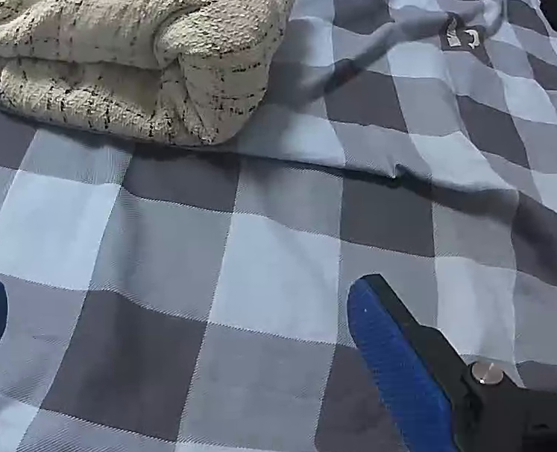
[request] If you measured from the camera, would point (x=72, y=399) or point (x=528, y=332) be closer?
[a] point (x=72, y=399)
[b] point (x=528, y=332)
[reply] [a]
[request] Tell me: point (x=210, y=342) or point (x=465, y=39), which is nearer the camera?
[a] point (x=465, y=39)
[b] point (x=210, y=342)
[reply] [b]
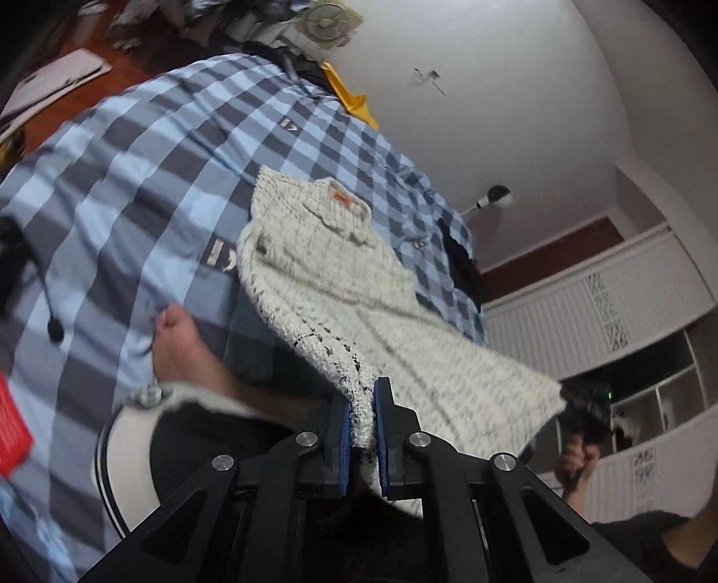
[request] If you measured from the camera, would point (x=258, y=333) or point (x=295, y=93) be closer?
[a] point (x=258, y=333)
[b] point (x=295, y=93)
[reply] [a]
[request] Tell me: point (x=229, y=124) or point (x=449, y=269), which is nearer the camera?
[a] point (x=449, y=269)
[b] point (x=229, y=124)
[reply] [b]
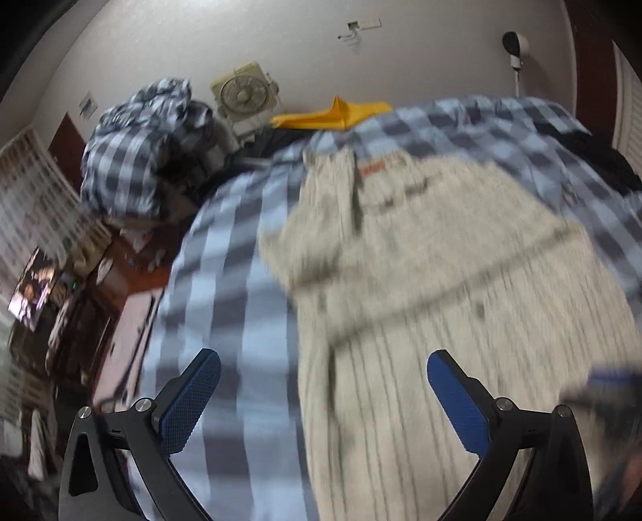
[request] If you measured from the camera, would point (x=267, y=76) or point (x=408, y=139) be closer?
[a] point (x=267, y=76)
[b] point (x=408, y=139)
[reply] [b]
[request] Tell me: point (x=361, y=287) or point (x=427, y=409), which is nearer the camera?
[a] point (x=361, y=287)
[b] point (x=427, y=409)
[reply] [b]
